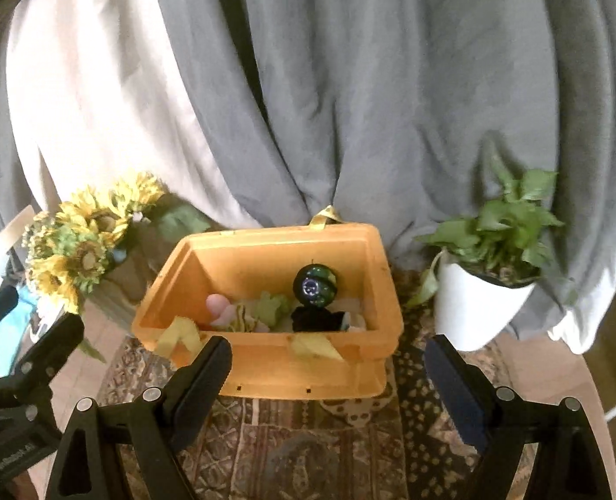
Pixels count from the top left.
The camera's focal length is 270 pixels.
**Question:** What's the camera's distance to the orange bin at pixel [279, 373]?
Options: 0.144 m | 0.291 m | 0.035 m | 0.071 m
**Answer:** 0.291 m

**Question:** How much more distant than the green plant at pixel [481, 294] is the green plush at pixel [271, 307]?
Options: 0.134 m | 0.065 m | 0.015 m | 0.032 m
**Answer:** 0.134 m

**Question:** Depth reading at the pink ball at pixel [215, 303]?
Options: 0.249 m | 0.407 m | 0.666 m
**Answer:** 0.407 m

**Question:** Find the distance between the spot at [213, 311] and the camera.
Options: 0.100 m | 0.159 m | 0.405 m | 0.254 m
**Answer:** 0.405 m

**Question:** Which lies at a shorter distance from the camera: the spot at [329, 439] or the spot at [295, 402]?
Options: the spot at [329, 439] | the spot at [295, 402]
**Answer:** the spot at [329, 439]

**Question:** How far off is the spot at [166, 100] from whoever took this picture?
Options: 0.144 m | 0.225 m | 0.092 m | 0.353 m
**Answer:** 0.353 m

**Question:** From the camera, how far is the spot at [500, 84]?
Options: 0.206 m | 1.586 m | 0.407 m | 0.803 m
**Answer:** 0.206 m

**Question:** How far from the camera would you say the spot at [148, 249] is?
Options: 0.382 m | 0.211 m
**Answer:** 0.382 m

